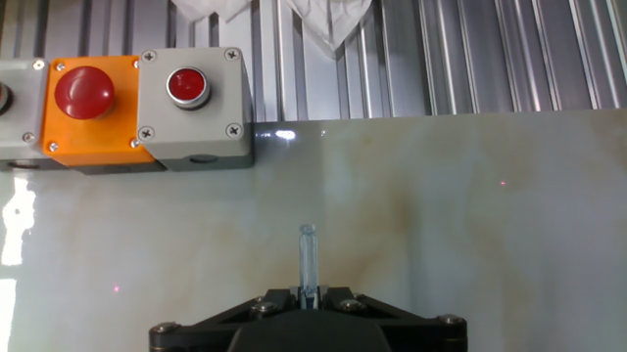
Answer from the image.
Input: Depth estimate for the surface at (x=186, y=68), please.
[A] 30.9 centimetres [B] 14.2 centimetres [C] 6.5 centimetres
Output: A
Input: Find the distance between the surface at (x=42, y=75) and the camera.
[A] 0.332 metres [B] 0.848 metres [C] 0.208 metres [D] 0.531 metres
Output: A
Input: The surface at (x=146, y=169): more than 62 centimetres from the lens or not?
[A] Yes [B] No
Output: B
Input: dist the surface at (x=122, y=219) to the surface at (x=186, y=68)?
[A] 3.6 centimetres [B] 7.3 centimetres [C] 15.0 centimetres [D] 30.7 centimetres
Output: C
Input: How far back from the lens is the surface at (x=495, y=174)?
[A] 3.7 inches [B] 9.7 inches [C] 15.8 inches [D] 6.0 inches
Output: C
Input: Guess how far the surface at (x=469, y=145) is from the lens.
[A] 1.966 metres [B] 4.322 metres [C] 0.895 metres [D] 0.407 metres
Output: D
